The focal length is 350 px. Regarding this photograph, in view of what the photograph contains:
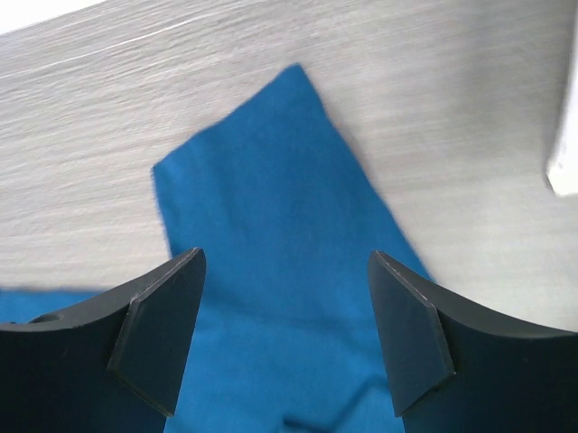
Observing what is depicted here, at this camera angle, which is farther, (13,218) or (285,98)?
(13,218)

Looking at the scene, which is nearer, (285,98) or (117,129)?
(285,98)

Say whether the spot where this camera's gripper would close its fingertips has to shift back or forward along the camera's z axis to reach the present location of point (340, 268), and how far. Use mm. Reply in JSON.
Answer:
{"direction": "forward", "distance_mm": 113}

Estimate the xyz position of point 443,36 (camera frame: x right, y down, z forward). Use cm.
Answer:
(10.4, -12.1, 23.7)

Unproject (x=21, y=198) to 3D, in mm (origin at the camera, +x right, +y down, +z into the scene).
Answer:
(-272, -17, 353)

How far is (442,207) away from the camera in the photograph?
245 millimetres

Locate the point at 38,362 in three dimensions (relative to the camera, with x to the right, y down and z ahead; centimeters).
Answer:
(-3.8, 2.2, 5.3)

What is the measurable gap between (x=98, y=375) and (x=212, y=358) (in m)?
0.247

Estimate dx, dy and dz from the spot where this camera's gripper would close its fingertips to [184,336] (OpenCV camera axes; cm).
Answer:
(-3.4, 2.4, -2.6)

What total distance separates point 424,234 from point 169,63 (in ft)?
0.810

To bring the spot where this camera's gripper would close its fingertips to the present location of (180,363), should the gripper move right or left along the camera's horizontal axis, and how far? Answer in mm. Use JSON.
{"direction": "left", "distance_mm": 35}

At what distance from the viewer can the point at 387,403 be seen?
0.842ft

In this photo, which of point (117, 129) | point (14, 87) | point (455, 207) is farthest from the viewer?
point (14, 87)

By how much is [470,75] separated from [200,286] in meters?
0.219

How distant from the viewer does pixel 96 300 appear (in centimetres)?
8.9

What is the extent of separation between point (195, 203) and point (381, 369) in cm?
19.3

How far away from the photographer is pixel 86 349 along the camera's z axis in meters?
0.065

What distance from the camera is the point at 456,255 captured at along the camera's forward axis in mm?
244

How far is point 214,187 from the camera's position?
11.25 inches

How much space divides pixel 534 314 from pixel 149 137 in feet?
1.061

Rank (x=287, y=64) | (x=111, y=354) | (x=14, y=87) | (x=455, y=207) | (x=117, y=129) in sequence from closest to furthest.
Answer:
(x=111, y=354) < (x=455, y=207) < (x=287, y=64) < (x=117, y=129) < (x=14, y=87)

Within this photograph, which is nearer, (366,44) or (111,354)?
(111,354)

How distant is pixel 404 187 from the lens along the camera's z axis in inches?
9.87

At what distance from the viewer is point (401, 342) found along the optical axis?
10.6 centimetres

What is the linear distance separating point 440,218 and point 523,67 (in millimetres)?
110

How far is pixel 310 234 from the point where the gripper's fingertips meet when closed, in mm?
119

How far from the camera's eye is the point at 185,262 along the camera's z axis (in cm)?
12.5
